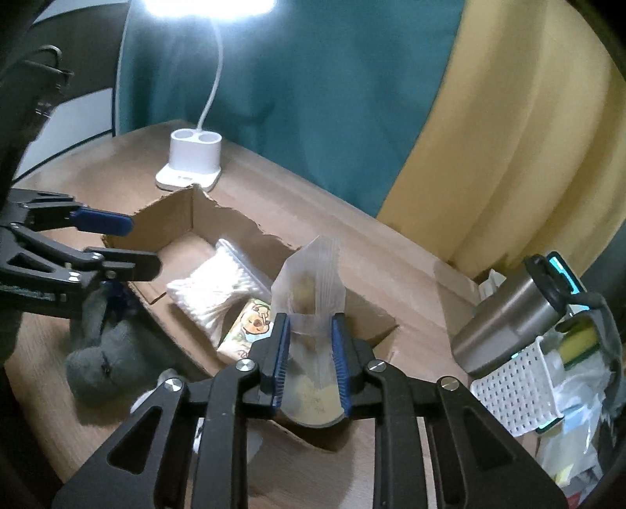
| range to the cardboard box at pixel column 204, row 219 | 25.4 cm. |
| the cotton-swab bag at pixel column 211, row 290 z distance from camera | 19.8 cm. |
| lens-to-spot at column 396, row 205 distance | 40.5 cm. |
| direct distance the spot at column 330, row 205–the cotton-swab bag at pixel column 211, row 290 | 28.7 cm. |
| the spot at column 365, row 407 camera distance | 6.5 cm. |
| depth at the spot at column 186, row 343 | 18.4 cm. |
